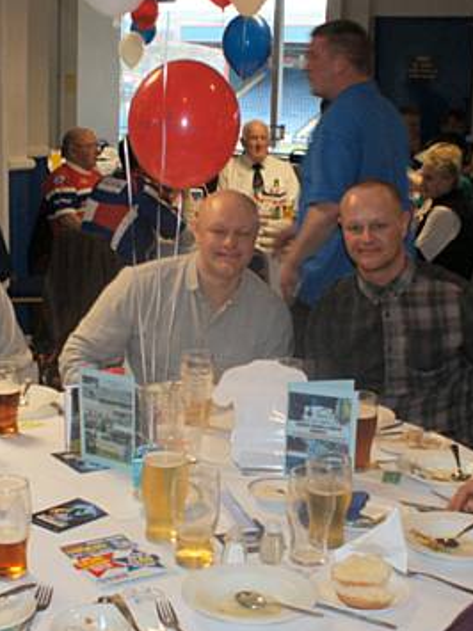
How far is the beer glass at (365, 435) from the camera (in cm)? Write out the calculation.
Opposite edges: (368, 392), (363, 470)
Real size ~ 17.4 cm
Size in the image = sqrt((368 - 363)**2 + (470 - 392)**2) = 78 px
Focal length ~ 1130 px
Distance = focal length * real size / size in the image = 1130 * 17.4 / 78 = 252.1 cm
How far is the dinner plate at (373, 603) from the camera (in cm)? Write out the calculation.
Opposite edges: (314, 588), (411, 594)
Real size ~ 16.7 cm
Size in the image = sqrt((411 - 314)**2 + (594 - 588)**2) = 97 px
Distance = focal length * real size / size in the image = 1130 * 16.7 / 97 = 194.5 cm
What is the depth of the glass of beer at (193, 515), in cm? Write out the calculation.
Opposite edges: (202, 463), (192, 569)
Real size ~ 19.3 cm
Size in the image = sqrt((202 - 192)**2 + (569 - 463)**2) = 106 px
Distance = focal length * real size / size in the image = 1130 * 19.3 / 106 = 205.7 cm
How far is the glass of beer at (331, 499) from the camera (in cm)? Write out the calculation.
Opposite edges: (328, 456), (327, 552)
Real size ~ 17.5 cm
Size in the image = sqrt((328 - 327)**2 + (552 - 456)**2) = 96 px
Distance = focal length * real size / size in the image = 1130 * 17.5 / 96 = 206.0 cm
